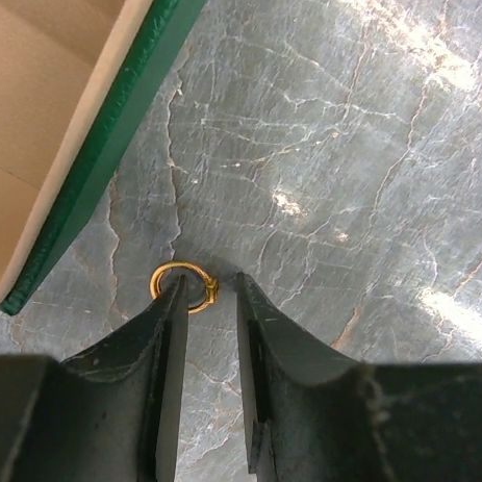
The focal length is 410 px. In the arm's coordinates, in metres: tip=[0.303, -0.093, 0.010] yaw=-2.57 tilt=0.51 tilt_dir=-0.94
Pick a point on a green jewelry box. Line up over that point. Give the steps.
Green jewelry box: pixel (17, 89)
Going straight down, the gripper lands at: (211, 282)
Gap right in the image ≈ -0.056 m
Gap up in the image ≈ 0.068 m
Image right, in the arm's axes = (cos(yaw), sin(yaw)) = (cos(-2.57), sin(-2.57)) = (-0.841, -0.541)
Image up, in the arm's axes = (-sin(yaw), cos(yaw)) = (0.541, -0.841)
Move = gap right * image right + gap up * image up = -0.056 * (-0.841, -0.541) + 0.068 * (0.541, -0.841) = (0.084, -0.027) m
Target = tip + move = (0.303, -0.093) + (0.084, -0.027) = (0.387, -0.120) m
Distance to move = sqrt(0.084^2 + (-0.027)^2) = 0.088 m
Lined up to begin with (within 0.02 m)? 0.088 >= 0.02, so no
